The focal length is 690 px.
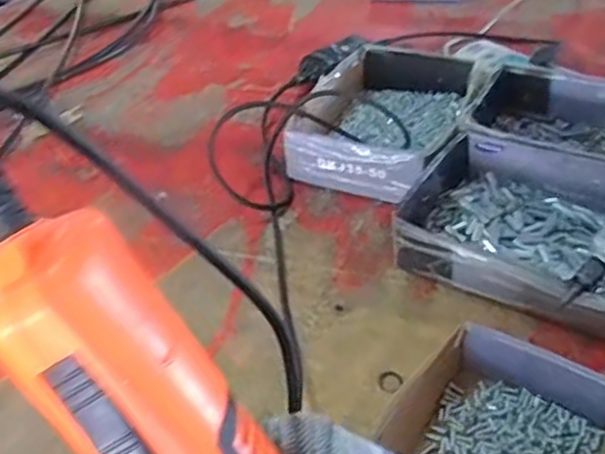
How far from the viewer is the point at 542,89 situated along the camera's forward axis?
0.84 metres

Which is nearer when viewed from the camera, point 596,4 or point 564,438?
point 564,438

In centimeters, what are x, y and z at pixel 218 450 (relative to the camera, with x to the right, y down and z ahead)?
(-2.2, 5.9, 19.1)

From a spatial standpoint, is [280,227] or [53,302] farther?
[280,227]

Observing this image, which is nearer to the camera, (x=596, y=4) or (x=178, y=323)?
(x=178, y=323)

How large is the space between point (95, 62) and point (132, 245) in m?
0.54

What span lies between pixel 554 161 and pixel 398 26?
0.56 m

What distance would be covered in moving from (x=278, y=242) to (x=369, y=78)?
34.3 cm

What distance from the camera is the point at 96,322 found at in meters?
0.18

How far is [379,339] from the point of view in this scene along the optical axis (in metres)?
0.60

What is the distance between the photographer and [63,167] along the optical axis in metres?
0.89

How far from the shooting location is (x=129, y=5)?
1.33 m

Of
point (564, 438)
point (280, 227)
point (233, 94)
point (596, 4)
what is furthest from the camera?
point (596, 4)

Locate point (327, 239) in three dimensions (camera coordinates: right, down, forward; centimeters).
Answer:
(2.7, 1.2, 71.8)

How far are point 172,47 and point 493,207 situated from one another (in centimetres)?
67.8

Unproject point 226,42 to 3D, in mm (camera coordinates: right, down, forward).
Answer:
(-128, -315, 1153)

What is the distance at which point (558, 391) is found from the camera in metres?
0.51

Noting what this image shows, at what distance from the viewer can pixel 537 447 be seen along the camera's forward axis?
1.628 feet

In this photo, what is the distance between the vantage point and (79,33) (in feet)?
4.11

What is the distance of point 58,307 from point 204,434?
53 mm

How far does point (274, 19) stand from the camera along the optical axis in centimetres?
125.8

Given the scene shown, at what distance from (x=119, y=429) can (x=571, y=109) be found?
2.588ft

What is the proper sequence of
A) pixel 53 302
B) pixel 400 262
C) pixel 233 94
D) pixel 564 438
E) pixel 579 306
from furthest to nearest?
pixel 233 94, pixel 400 262, pixel 579 306, pixel 564 438, pixel 53 302
